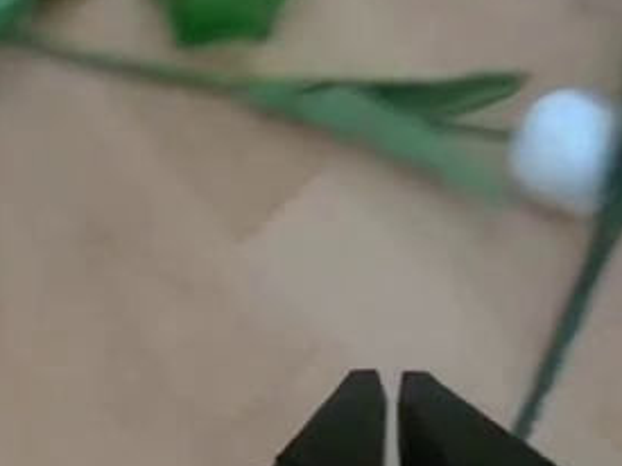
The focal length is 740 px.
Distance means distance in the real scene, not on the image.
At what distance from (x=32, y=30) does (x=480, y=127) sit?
0.586ft

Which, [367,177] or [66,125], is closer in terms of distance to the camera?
[367,177]

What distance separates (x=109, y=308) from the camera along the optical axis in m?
0.254

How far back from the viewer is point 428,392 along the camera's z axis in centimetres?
9.4

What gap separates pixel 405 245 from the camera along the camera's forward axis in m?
0.243

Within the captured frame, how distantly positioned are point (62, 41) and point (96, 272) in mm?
96

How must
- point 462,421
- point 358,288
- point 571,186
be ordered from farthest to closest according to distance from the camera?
1. point 358,288
2. point 571,186
3. point 462,421

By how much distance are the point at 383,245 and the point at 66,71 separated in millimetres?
141

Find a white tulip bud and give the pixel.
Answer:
(568,148)

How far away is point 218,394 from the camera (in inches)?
9.38

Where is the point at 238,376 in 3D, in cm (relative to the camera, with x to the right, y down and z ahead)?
(-2.4, 4.8, 23.9)

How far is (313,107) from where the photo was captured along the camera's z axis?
25.8 cm

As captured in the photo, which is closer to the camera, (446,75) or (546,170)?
(546,170)

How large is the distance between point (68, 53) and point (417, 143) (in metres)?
0.142

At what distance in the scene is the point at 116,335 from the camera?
0.250 meters

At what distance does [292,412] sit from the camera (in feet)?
0.764

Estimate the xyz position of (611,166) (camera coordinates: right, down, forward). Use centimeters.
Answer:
(8.8, -1.9, 21.3)

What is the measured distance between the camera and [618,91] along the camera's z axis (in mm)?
247
